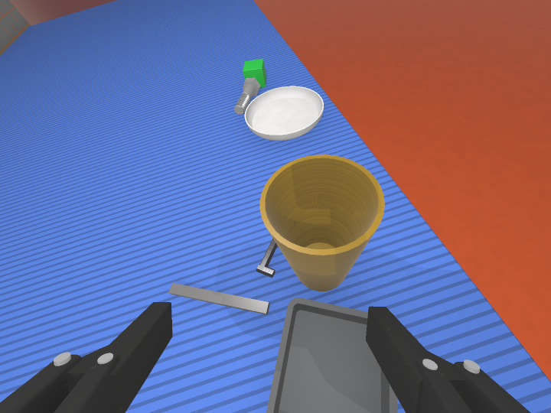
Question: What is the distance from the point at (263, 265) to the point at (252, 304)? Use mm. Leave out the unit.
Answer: 34

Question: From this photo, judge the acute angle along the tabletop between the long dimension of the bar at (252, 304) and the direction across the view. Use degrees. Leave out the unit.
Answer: 13

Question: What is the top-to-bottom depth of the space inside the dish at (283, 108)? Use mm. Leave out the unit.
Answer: 14

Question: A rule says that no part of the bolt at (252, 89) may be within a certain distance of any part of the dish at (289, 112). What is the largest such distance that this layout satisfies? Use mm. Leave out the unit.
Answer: 8

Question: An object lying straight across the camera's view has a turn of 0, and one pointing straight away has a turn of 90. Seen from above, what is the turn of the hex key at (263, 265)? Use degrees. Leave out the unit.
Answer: 65

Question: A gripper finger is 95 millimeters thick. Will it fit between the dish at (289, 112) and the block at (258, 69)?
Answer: no

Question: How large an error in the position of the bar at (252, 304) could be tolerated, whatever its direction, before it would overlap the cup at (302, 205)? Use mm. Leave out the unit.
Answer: 32

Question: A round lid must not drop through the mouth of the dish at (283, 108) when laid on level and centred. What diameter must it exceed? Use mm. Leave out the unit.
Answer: 108

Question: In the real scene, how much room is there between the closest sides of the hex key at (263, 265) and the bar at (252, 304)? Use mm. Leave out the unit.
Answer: 22

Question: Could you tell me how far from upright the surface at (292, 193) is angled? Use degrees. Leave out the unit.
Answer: 6

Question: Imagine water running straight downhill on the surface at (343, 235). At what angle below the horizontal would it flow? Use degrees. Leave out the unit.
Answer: 84

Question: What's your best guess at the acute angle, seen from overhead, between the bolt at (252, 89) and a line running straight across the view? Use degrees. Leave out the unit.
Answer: 75

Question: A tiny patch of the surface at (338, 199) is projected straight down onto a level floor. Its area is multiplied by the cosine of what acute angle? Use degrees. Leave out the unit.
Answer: 84

